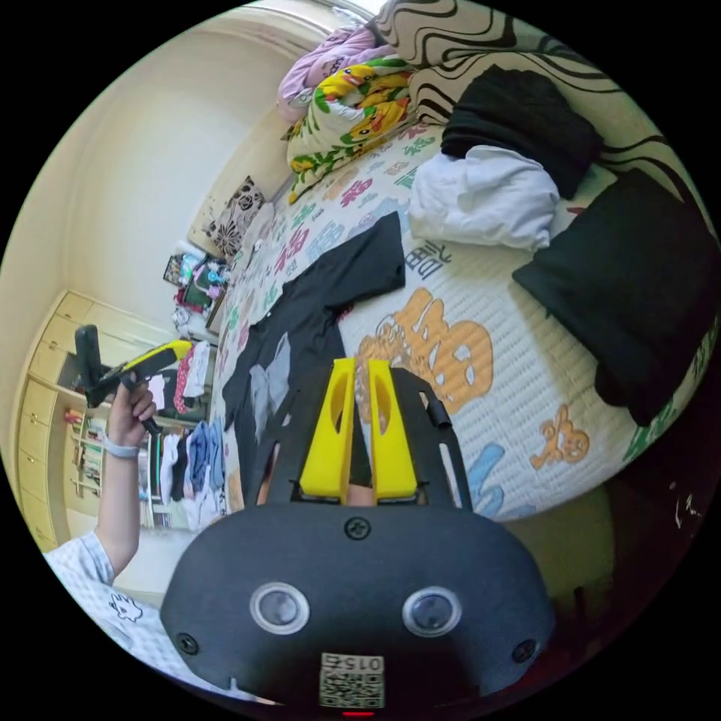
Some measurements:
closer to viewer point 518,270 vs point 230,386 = point 518,270
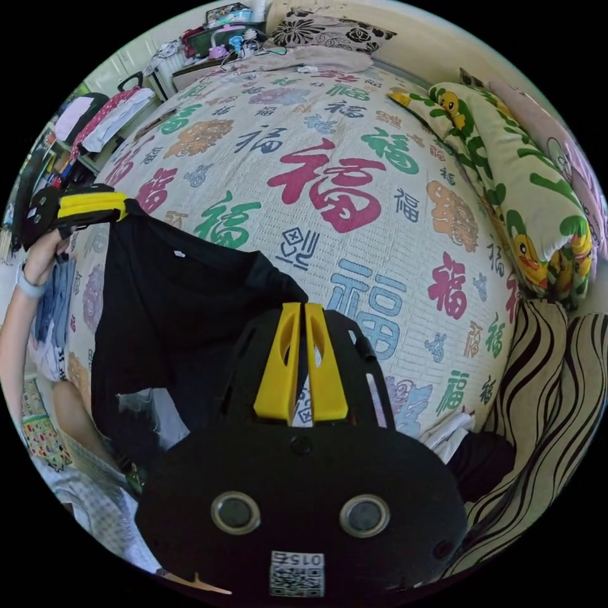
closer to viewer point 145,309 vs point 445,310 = point 145,309
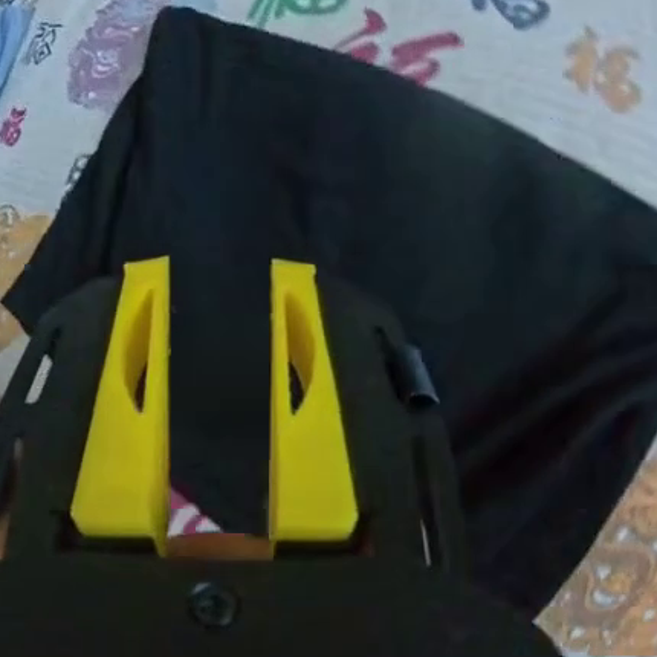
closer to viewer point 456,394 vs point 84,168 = point 456,394
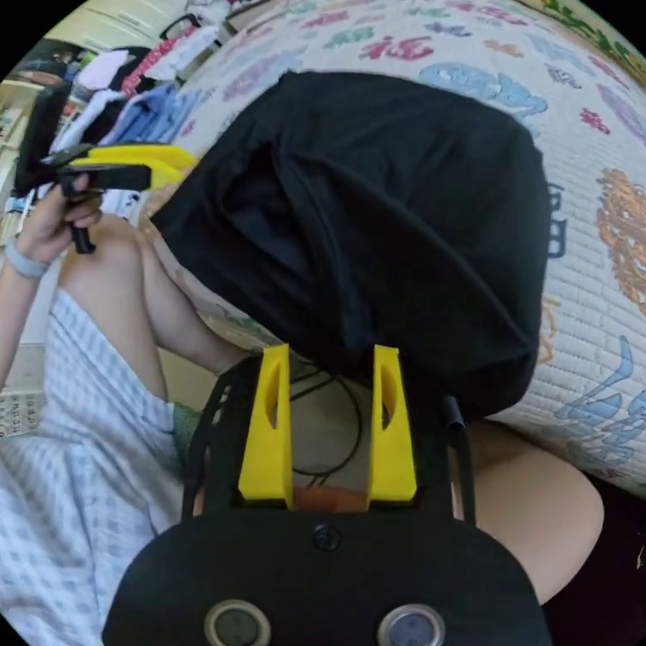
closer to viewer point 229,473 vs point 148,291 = point 229,473
